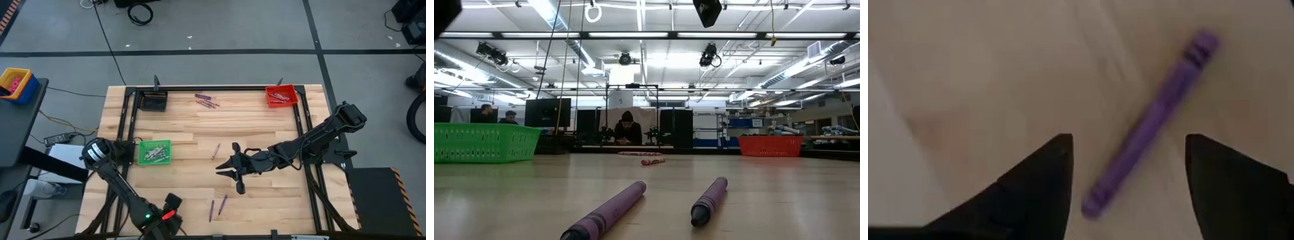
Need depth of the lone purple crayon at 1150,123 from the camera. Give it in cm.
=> Approx. 13.7 cm
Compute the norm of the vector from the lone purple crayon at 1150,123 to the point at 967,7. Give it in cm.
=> Approx. 8.2 cm
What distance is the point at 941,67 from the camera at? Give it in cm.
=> Approx. 15.1 cm
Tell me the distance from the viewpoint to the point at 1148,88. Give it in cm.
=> Approx. 13.8 cm
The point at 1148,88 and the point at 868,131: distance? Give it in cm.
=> Approx. 11.7 cm
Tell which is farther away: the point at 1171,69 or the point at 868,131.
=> The point at 868,131
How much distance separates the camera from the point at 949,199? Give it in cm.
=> Approx. 16.2 cm
